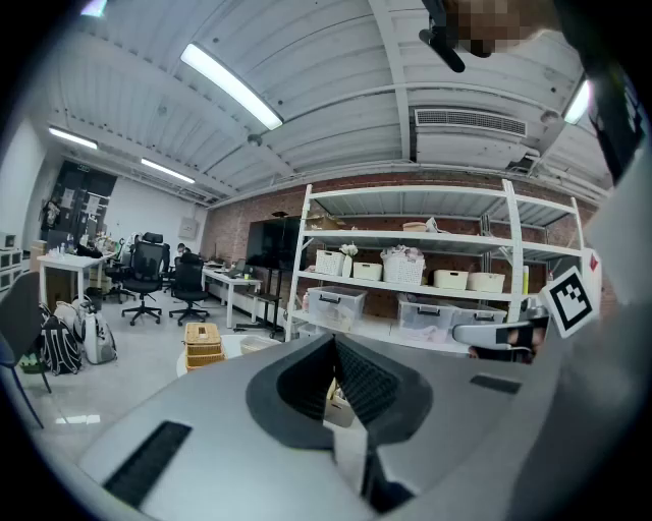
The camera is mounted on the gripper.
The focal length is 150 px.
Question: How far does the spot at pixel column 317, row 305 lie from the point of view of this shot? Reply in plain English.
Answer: Seen from the camera, the spot at pixel column 317, row 305 lies at a depth of 122.3 centimeters.

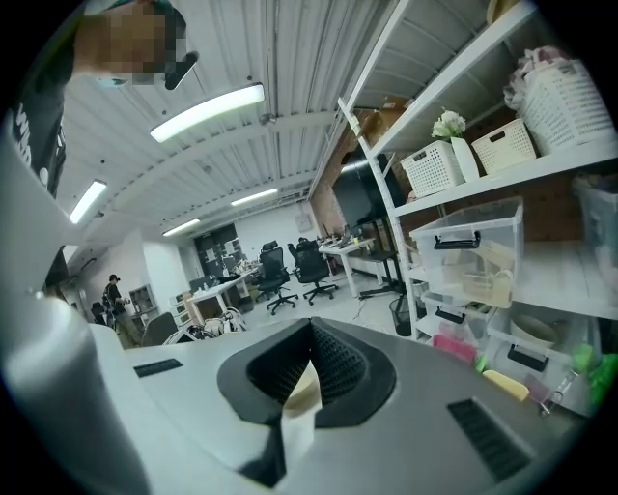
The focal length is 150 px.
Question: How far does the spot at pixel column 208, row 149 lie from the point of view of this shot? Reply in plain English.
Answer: Seen from the camera, the spot at pixel column 208, row 149 lies at a depth of 158.3 centimeters.

